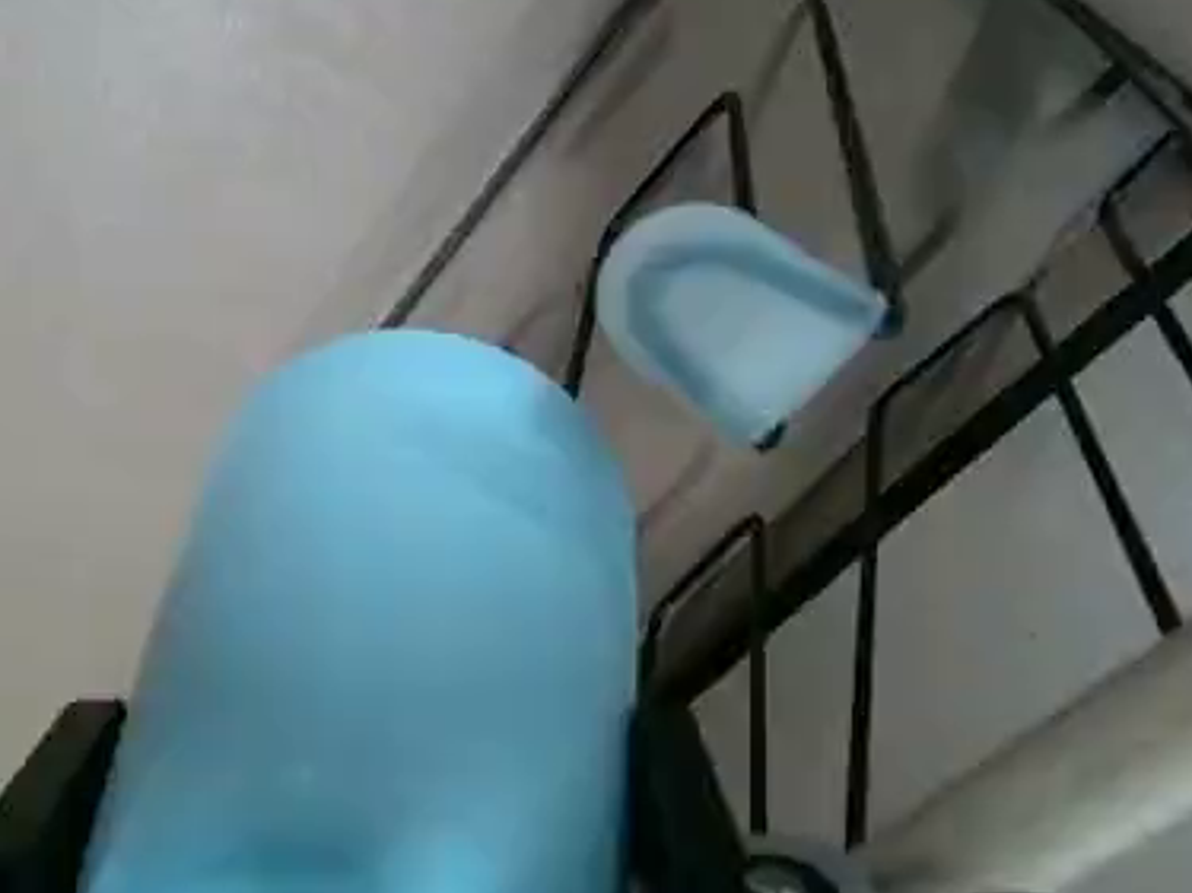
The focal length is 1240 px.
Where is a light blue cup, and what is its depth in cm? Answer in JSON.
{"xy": [351, 888], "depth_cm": 10.5}
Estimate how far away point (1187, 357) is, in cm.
28.5
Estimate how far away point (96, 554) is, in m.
0.364
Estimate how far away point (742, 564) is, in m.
0.329
